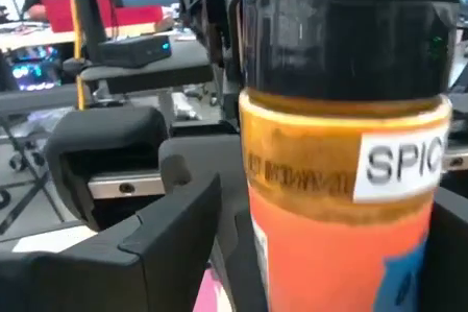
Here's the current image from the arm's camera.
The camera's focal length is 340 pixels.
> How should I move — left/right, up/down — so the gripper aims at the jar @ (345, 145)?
About 0.1cm right and 3.4cm up.
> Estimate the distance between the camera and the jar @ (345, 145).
Around 5.5cm.
